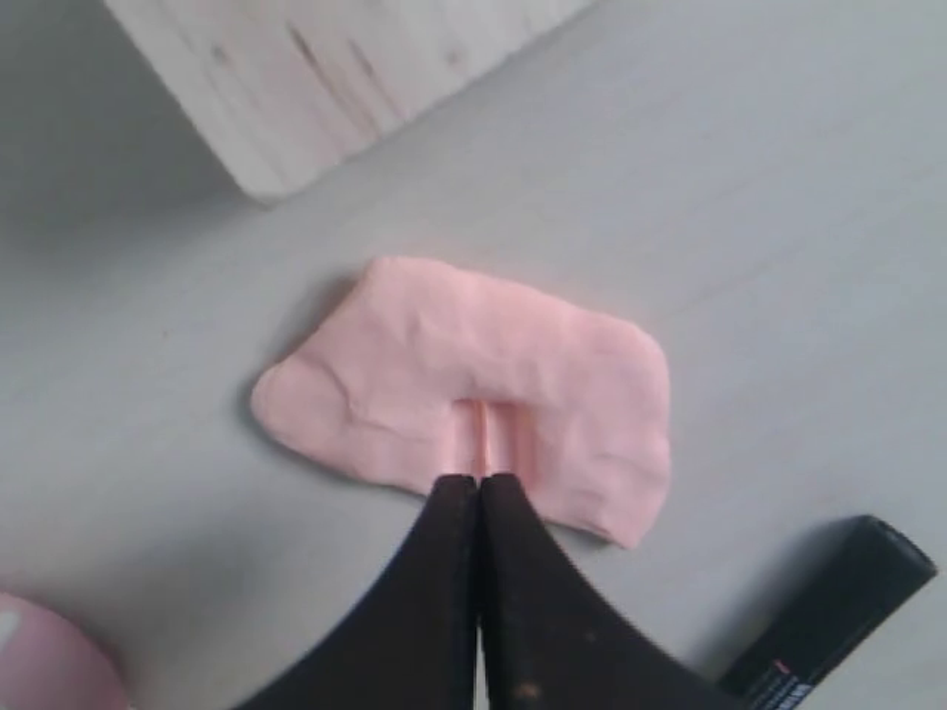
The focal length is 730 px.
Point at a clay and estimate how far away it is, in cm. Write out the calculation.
Position in the image: (446, 369)
Edges: (303, 344), (667, 444)
Size in pixels = √((667 - 303)² + (444 - 344)²) = 377 px
Actual size ≈ 7.9 cm
Distance = focal length × actual size / size in pixels = 730 × 7.9 / 377 = 15.3 cm
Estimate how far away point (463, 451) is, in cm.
15.3
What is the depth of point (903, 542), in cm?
15.7
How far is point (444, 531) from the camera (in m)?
0.096
